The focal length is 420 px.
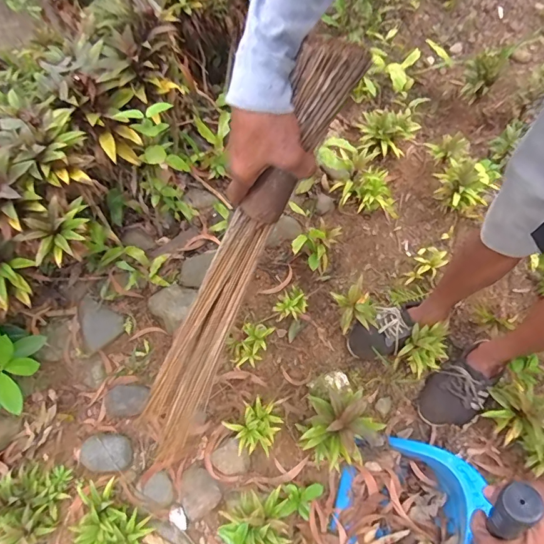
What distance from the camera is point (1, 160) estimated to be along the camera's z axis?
26.44 inches

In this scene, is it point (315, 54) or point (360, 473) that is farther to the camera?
point (360, 473)

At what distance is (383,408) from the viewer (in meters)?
0.963

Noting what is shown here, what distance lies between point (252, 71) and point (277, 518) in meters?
0.761

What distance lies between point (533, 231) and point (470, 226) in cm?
62.6

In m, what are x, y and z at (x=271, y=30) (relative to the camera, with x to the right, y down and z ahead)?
(0.000, -0.203, 0.352)

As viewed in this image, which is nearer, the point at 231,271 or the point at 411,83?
the point at 231,271

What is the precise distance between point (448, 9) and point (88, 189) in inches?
68.42

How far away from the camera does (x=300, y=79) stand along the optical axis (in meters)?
0.386

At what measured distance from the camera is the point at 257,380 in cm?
98.0

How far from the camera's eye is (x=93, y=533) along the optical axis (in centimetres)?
79.4

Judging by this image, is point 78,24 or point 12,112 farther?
point 78,24

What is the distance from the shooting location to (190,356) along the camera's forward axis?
62.8cm

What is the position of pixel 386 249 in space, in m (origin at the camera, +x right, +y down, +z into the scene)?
(0.318, -0.063, 1.165)

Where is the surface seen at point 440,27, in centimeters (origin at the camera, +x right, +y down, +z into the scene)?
(69.5, -100.7, 173.2)

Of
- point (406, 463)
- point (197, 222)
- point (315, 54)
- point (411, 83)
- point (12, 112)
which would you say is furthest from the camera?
point (411, 83)

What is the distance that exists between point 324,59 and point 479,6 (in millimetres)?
1881

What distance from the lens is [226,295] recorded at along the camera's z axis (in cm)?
54.9

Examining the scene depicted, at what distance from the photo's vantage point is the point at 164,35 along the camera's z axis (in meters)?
0.819

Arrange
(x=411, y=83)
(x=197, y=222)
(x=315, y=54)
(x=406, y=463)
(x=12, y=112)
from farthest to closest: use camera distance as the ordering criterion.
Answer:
(x=411, y=83) > (x=197, y=222) > (x=406, y=463) > (x=12, y=112) > (x=315, y=54)

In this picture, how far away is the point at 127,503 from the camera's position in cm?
88.3

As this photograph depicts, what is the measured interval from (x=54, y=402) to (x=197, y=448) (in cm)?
37.6

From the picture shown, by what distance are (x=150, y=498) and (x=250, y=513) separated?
243mm
